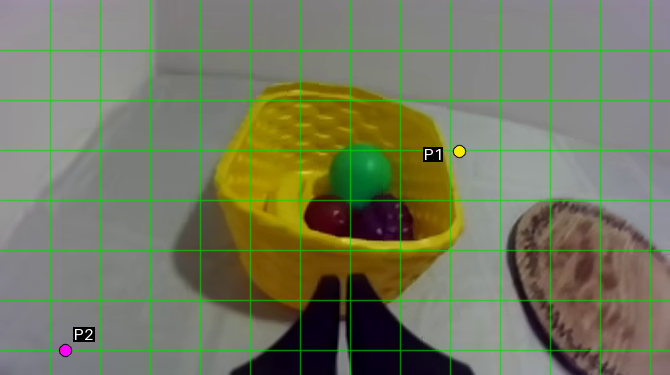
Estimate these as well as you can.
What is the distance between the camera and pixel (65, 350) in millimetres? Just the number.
235

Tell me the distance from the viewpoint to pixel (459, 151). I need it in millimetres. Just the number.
537

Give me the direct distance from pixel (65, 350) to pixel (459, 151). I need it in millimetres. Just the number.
532

